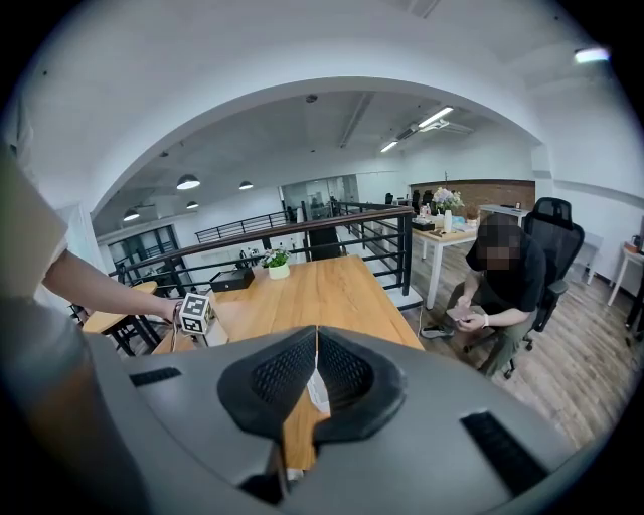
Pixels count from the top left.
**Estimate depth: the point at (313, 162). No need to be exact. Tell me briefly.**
Around 18ft.

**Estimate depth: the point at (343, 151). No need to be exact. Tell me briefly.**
Around 17ft.

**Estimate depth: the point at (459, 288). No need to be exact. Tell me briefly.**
Around 3ft.

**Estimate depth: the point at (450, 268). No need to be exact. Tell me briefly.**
Around 6ft.

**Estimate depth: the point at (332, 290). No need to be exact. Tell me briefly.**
Around 2ft.

